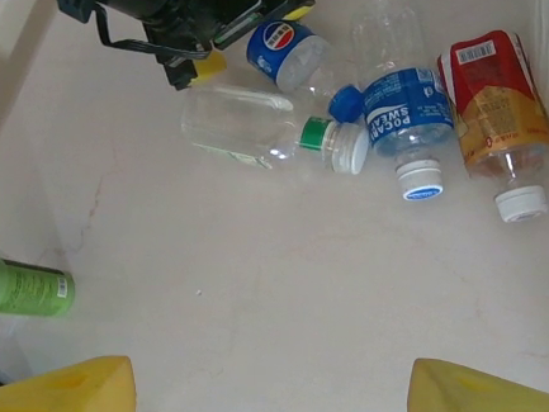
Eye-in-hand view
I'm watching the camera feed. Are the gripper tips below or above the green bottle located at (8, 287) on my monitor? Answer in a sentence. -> The gripper tips appear below the green bottle located at (8, 287) in the camera image.
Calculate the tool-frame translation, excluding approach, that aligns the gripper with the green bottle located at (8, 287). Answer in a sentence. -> The alignment correction needed for the green bottle located at (8, 287) in the gripper's own frame is 234 millimetres left and 193 millimetres down.
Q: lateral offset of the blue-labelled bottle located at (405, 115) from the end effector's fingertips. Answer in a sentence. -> The lateral shift required before the jaws line up with the blue-labelled bottle located at (405, 115) is 96 millimetres right.
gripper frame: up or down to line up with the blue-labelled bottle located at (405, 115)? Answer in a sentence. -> To aim directly at the blue-labelled bottle located at (405, 115), the end effector must shift, in its own frame, down.
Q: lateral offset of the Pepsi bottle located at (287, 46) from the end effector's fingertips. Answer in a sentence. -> The lateral shift required before the jaws line up with the Pepsi bottle located at (287, 46) is 14 millimetres right.
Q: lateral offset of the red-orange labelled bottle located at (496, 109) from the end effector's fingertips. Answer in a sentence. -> The lateral shift required before the jaws line up with the red-orange labelled bottle located at (496, 109) is 153 millimetres right.
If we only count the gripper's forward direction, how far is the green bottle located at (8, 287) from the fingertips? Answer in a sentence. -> Measured along the approach axis, the fingertips are short of the green bottle located at (8, 287) by 290 millimetres.
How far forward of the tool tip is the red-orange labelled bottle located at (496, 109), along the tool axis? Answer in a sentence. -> The gripper's remaining advance to be level with the red-orange labelled bottle located at (496, 109) is 263 millimetres.
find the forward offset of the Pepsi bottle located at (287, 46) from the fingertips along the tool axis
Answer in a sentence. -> Measured along the approach axis, the fingertips are short of the Pepsi bottle located at (287, 46) by 368 millimetres.
